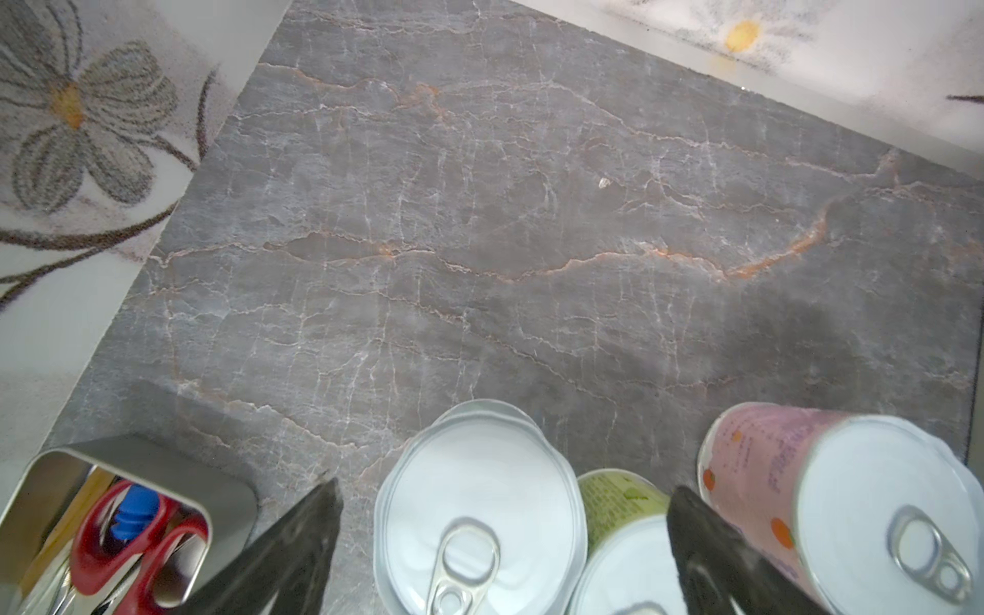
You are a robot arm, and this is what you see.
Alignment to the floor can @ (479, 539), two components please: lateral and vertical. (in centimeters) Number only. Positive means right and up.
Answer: (-0.7, -3.4)
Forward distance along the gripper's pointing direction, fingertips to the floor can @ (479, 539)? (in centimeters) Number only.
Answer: 1.1
